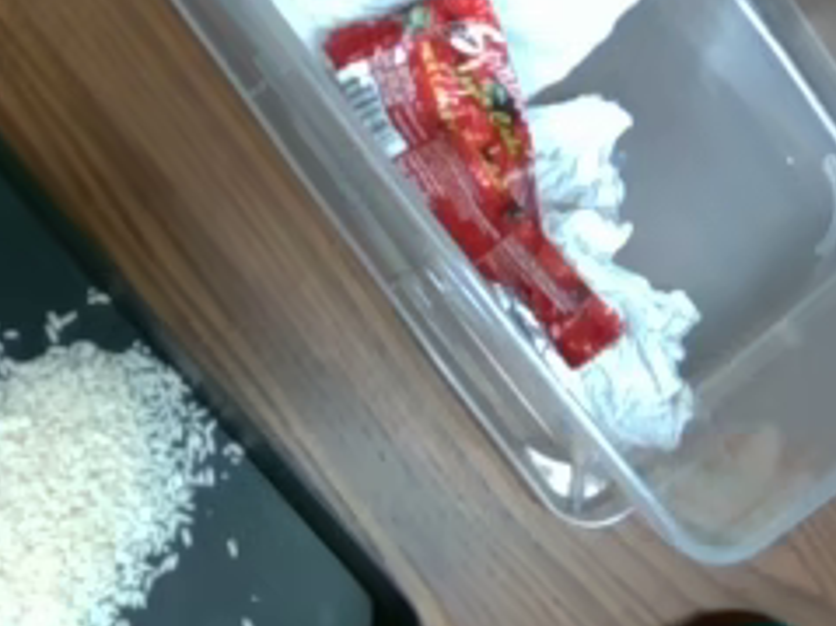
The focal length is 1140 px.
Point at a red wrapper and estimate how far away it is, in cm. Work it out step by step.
Location: (428, 82)
Edges: (402, 12), (532, 314)
Span in the image = √((532 − 402)² + (314 − 12)²) = 329 px
Physical span ≈ 11.0 cm
Depth = focal length × physical span / span in the image = 1140 × 11.0 / 329 = 38.1 cm
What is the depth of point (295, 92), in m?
0.39
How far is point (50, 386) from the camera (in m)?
0.39
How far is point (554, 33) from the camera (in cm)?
40.7
